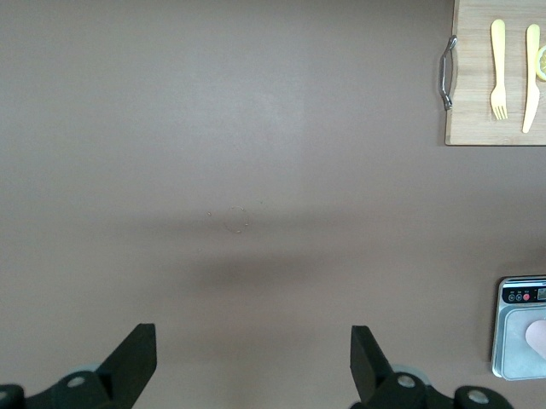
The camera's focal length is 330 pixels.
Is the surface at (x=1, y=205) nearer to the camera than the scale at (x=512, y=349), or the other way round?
the surface at (x=1, y=205)
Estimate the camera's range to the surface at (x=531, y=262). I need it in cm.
62.7 centimeters
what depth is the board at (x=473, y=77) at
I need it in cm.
55.5 centimeters
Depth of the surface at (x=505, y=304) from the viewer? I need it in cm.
61.5 centimeters
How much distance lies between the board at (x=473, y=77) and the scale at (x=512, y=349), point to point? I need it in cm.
50.5 centimeters
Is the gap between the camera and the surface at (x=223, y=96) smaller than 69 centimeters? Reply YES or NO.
YES
